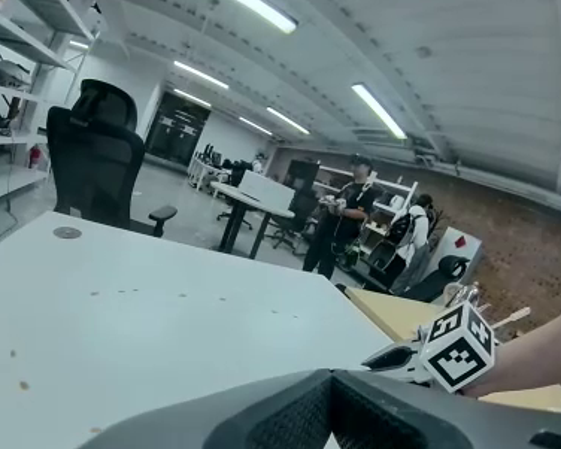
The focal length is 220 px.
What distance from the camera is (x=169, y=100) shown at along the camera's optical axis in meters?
5.58

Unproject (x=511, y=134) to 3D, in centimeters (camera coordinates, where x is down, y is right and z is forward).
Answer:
(-126.4, 272.1, 186.1)

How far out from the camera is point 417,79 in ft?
7.37

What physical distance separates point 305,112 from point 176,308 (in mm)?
5265

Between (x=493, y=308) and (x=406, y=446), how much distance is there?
3672mm

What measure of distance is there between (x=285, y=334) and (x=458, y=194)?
13.230 feet

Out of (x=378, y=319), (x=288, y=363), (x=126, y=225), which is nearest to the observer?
(x=288, y=363)

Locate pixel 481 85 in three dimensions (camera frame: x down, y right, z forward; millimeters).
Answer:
(-1573, 1966, 1643)

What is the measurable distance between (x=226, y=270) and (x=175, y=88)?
6567 millimetres

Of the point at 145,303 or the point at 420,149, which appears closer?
the point at 145,303

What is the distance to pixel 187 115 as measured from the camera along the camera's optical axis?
18.340 feet

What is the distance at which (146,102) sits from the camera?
511.7 cm

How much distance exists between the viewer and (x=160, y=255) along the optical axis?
0.46 m

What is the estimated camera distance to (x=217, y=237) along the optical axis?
10.359 ft

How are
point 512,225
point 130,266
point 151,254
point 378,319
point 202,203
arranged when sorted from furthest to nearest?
point 202,203
point 512,225
point 378,319
point 151,254
point 130,266

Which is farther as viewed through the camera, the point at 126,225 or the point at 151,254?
the point at 126,225

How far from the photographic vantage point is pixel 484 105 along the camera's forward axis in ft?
6.01

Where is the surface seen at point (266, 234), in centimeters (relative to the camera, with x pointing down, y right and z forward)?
(19.0, -26.6, 424.2)

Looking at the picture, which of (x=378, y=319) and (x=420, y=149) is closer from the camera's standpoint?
(x=378, y=319)

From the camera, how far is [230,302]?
398mm

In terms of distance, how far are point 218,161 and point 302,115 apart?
2.27m

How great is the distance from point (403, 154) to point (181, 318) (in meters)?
4.61

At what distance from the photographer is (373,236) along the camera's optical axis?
153.96 inches
